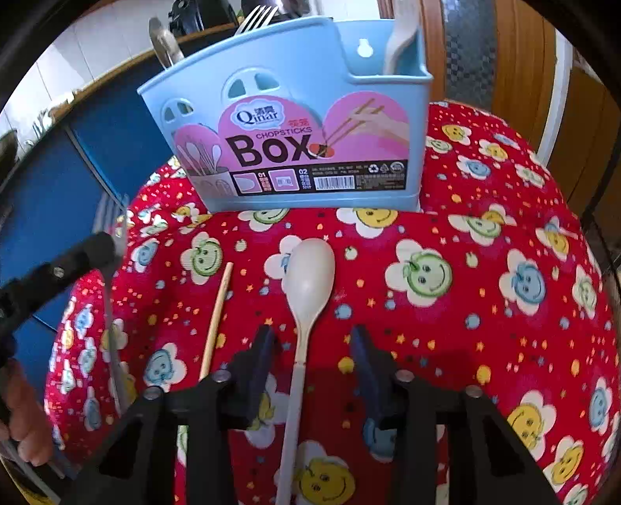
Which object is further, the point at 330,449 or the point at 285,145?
the point at 285,145

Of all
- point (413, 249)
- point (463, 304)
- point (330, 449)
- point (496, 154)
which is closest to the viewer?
point (330, 449)

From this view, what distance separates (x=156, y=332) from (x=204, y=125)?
148mm

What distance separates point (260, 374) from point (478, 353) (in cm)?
10.7

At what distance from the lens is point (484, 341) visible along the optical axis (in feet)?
0.32

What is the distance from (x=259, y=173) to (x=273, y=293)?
0.08 m

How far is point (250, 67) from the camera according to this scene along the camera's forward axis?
9.6 cm

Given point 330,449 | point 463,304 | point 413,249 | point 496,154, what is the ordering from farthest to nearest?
point 496,154 → point 413,249 → point 463,304 → point 330,449

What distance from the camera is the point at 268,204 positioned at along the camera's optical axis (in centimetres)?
18.0

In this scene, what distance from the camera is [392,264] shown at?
0.442 ft

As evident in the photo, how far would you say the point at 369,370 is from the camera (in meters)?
0.08

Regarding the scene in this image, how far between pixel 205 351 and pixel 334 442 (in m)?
0.09

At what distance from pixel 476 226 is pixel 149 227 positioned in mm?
310

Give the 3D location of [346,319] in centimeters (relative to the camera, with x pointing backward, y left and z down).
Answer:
(-12.4, -2.0, 3.6)

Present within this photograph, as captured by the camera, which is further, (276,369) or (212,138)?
(212,138)

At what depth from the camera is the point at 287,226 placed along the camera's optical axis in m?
0.16

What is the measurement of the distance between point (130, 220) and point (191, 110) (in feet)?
0.72

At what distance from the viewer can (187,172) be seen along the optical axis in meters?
0.17

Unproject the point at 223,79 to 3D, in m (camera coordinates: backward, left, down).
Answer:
(-0.103, 0.048, -0.098)

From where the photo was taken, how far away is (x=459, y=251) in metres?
0.12

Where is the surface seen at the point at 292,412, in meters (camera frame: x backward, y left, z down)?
(-0.095, 0.009, 0.075)

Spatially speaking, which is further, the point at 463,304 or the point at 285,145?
the point at 285,145

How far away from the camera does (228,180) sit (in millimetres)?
168
